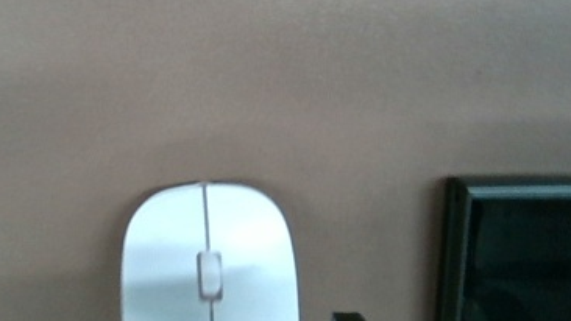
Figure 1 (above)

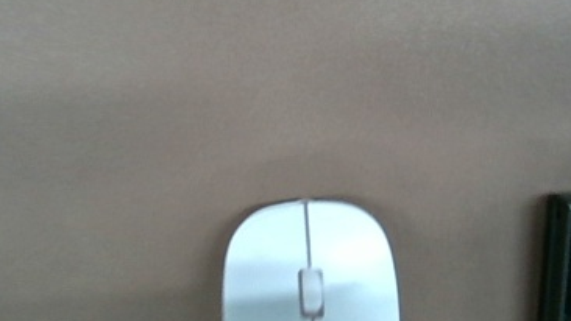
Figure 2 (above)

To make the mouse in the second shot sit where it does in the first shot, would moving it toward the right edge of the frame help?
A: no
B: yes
A
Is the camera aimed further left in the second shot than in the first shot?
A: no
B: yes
B
